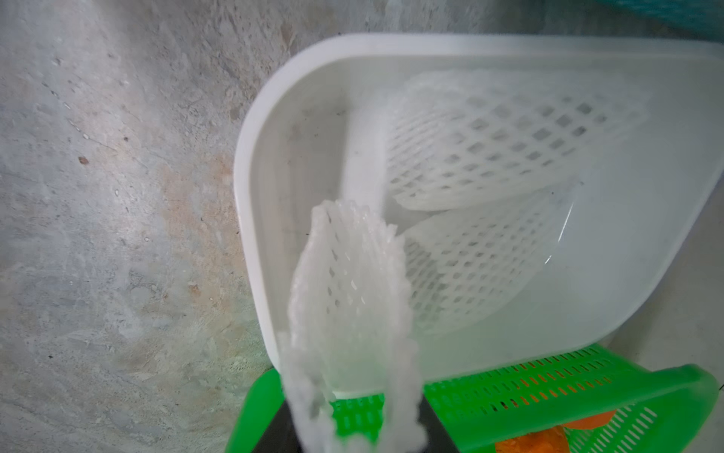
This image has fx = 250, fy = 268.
> Estimate how far the white tub at (x=251, y=196) sits to the left or right of the gripper tips. Use millimetres. A rough figure will do.
left 40 millimeters
> From where this photo was taken, how far away is the white tub at (x=251, y=196) (millimetres)? A rough figure will do.
99 millimeters
> Teleop check: in the wrist view, should I jog up or down to line up with the white tub at (x=251, y=196), and how far (millimetres)? A rough figure will do.
up 58 millimeters
